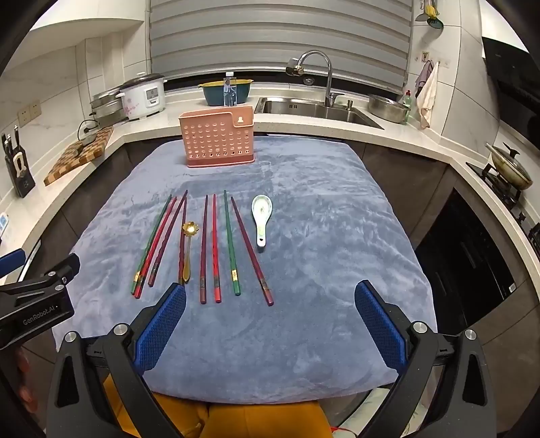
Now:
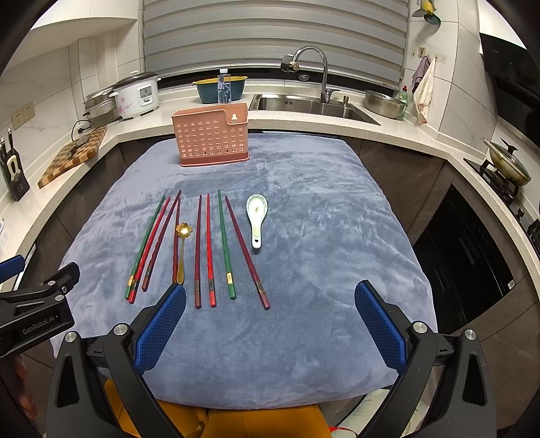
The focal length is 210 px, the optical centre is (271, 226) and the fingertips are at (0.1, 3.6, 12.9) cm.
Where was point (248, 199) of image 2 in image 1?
[253, 200]
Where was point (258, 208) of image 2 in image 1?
[263, 209]
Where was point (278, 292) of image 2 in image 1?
[282, 289]
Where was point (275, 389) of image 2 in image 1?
[277, 384]
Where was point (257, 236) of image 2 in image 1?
[262, 235]
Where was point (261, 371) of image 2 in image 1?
[264, 366]
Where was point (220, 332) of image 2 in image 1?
[224, 327]
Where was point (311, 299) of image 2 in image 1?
[313, 297]
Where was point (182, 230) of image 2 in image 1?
[188, 229]
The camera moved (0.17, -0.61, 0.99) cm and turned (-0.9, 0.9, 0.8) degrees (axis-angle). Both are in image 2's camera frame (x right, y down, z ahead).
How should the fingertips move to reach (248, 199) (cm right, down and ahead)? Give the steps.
In image 1: (253, 200)
Lens distortion: small
With the camera's turn undone = (253, 200) rotated by (0.9, -0.9, -0.8) degrees = (249, 197)
Shift in y = 197 - 199 = -2 px, too small to triangulate
Depth by eye: about 37.4 cm
Right of the camera = (x - centre x) * depth / focal length = (248 - 271) * 37.4 / 210 = -4.1 cm
Down from the camera = (y - centre y) * depth / focal length = (199 - 226) * 37.4 / 210 = -4.8 cm
Offset = (right, down, depth) - fingertips = (-4.1, -4.8, 37.4) - (0.1, 3.6, 12.9) = (-4.2, -8.4, 24.5) cm
Would closing now pinch that exact spot? no
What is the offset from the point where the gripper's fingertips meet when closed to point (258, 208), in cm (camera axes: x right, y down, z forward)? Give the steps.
In image 1: (263, 209)
Lens distortion: small
With the camera's turn undone = (263, 209) rotated by (0.9, -0.9, -0.8) degrees = (259, 206)
Shift in y = 206 - 208 = -2 px, too small to triangulate
Depth by eye: about 37.4 cm
Right of the camera = (x - centre x) * depth / focal length = (258 - 271) * 37.4 / 210 = -2.3 cm
Down from the camera = (y - centre y) * depth / focal length = (208 - 226) * 37.4 / 210 = -3.2 cm
Offset = (right, down, depth) - fingertips = (-2.3, -3.2, 37.4) - (0.1, 3.6, 12.9) = (-2.4, -6.8, 24.5) cm
Would closing now pinch that exact spot? no
